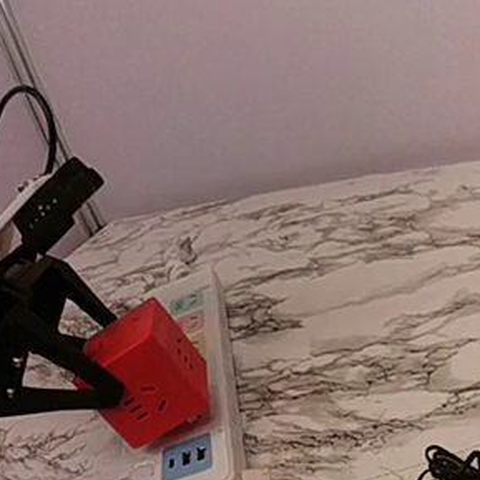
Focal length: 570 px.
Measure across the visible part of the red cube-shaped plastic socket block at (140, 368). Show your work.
True size ~ 7.5 cm
Edges: (111, 323), (178, 427)
Size in pixels = sqrt((178 - 111)**2 + (427 - 323)**2) = 124 px
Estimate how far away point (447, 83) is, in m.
0.666
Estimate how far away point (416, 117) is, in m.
0.704
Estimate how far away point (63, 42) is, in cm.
86.3
